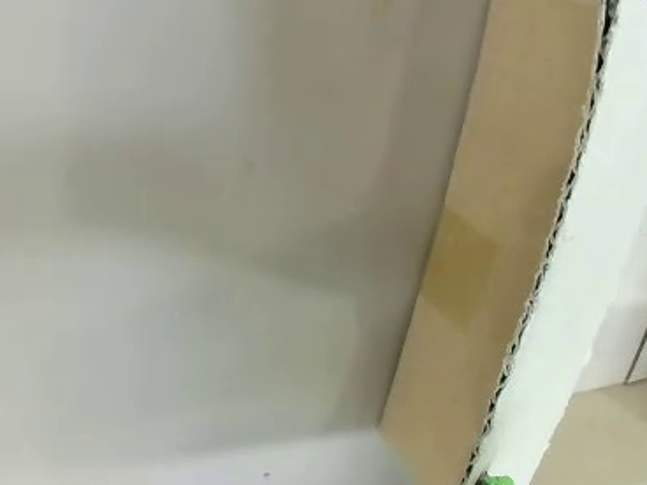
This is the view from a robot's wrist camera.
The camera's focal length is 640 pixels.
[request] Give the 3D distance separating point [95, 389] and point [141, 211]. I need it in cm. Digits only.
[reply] 8.7
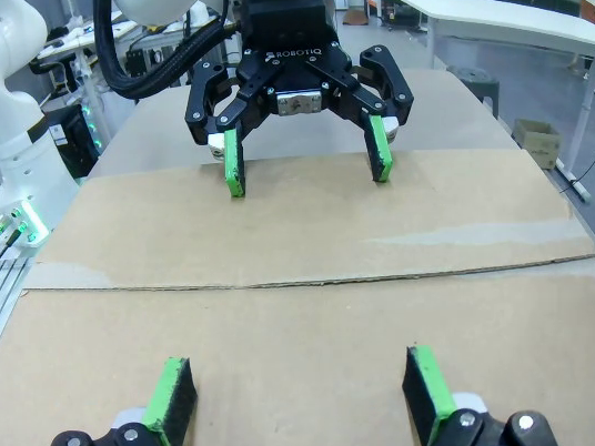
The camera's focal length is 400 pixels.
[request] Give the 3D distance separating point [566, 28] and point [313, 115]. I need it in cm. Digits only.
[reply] 136.1
